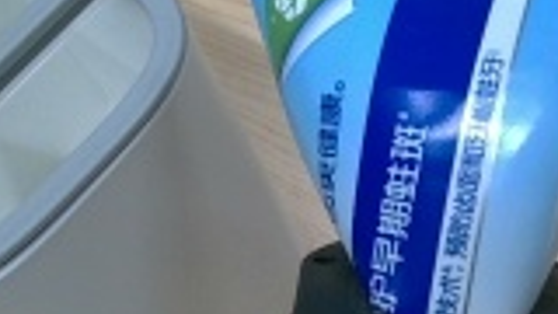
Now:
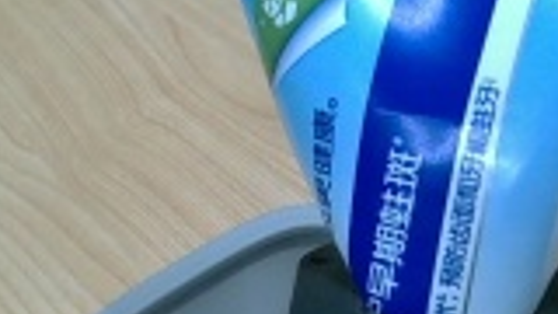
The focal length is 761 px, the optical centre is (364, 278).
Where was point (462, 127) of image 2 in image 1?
moved
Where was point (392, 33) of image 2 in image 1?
moved
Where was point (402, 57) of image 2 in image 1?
moved
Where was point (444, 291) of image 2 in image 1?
moved
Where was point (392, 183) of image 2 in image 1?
moved
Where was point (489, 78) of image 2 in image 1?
moved
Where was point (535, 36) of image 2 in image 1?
moved
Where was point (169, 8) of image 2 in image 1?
out of view
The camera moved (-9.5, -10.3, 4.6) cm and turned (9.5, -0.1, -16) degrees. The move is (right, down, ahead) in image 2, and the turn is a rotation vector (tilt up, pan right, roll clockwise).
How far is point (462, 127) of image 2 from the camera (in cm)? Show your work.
In image 1: it moved, so can't triangulate
Depth: about 7.2 cm
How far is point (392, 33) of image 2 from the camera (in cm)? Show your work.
In image 1: it moved, so can't triangulate
Depth: about 7.2 cm
